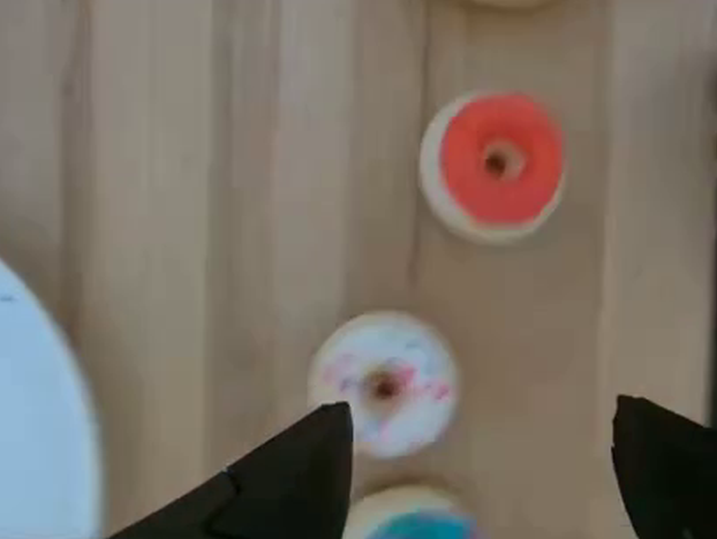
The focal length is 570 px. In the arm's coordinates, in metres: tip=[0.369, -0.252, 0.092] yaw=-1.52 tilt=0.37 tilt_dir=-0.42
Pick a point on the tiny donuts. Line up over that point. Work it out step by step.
Tiny donuts: pixel (382, 382)
Going straight down, the gripper lands at: (410, 362)
Gap right in the picture ≈ -0.009 m
Gap up in the picture ≈ -0.008 m
Picture right, in the arm's axes = (cos(yaw), sin(yaw)) = (cos(-1.52), sin(-1.52)) = (0.051, -0.999)
Picture up, in the arm's axes = (-sin(yaw), cos(yaw)) = (0.999, 0.051)
Move = gap right × picture right + gap up × picture up = -0.009 × (0.051, -0.999) + (-0.008) × (0.999, 0.051) = (-0.008, 0.009) m
New position = tip + move = (0.369, -0.252) + (-0.008, 0.009) = (0.361, -0.243) m
Distance to move = √((-0.008)² + 0.009²) = 0.012 m
Lined up to begin with (within 0.02 m)? 0.012 < 0.02, so yes
